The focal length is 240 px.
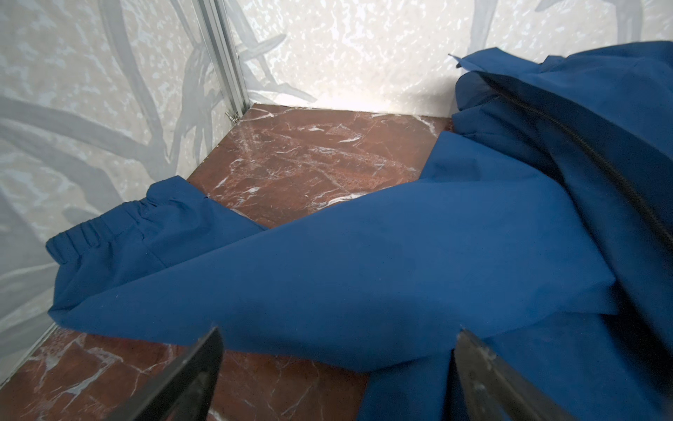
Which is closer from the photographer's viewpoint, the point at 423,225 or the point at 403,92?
the point at 423,225

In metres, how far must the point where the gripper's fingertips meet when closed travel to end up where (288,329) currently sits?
0.053

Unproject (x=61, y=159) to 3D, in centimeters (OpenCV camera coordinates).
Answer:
(-26.0, -4.5, 22.4)

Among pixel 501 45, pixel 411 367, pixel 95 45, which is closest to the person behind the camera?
pixel 411 367

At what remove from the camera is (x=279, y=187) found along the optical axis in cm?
27.7

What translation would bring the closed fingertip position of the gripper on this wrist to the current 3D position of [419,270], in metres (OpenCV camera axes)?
(0.053, -0.015, 0.053)

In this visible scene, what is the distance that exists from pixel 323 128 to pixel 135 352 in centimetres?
31.2

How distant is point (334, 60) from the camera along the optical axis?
15.15 inches

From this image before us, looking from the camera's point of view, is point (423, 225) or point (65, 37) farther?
point (65, 37)

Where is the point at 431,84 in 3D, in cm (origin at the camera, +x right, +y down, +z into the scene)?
(15.6, -18.9, 38.3)

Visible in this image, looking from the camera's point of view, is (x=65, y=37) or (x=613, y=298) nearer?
(x=613, y=298)

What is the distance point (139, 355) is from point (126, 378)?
13 mm

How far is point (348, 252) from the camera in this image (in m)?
0.156

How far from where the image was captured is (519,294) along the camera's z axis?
0.141 m

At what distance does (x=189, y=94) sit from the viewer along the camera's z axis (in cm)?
35.5

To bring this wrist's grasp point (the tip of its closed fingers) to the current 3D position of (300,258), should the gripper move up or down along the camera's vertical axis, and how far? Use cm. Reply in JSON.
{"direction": "up", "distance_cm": 2.1}

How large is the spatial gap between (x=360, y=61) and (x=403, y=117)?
11.0 centimetres

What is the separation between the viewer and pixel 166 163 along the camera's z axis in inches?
13.11

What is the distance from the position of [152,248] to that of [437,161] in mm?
283

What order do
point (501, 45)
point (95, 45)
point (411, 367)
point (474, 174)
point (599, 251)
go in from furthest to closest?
point (501, 45), point (95, 45), point (474, 174), point (599, 251), point (411, 367)

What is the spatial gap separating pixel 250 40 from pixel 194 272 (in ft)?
1.251

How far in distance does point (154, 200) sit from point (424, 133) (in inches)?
13.44

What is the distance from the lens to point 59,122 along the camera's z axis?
8.64 inches

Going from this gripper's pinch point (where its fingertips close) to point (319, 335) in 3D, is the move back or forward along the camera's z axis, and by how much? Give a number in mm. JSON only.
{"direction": "forward", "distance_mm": 41}

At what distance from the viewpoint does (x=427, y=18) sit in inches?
12.98

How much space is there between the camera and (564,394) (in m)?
0.131

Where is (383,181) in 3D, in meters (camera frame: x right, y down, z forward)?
(0.057, -0.030, 0.277)
